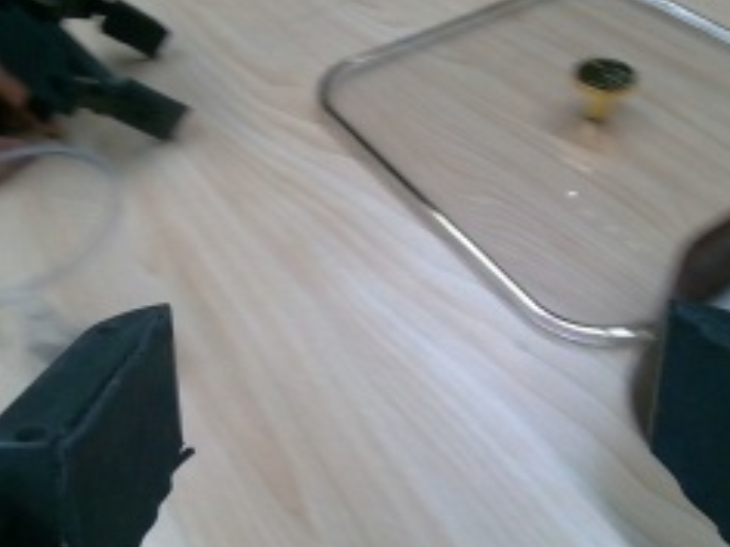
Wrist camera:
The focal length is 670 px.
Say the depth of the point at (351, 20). ~46.9 cm
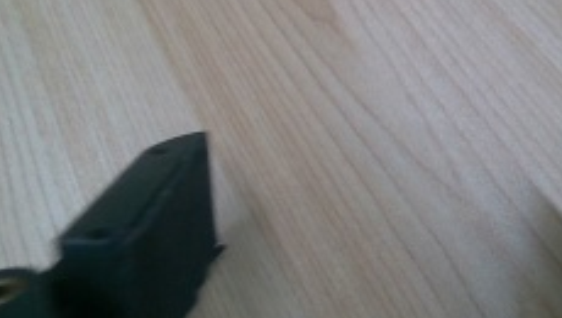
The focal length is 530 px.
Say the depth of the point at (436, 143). ~11.2 cm
